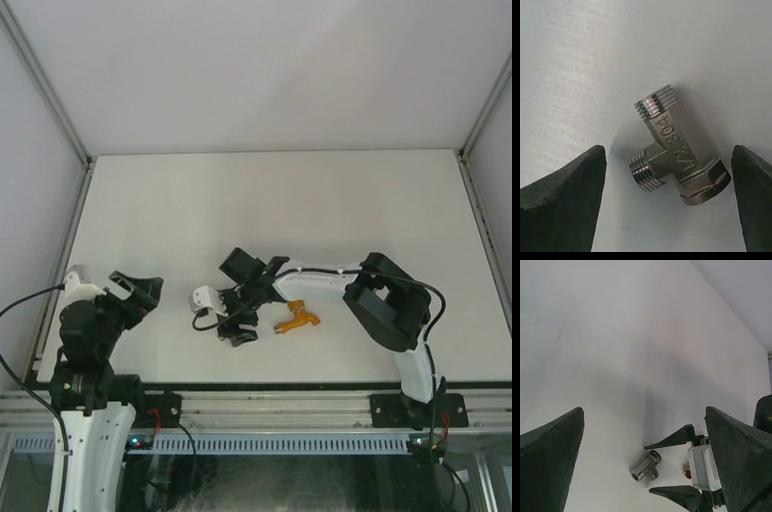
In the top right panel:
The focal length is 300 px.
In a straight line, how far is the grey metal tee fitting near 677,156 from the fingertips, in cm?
about 1.3 centimetres

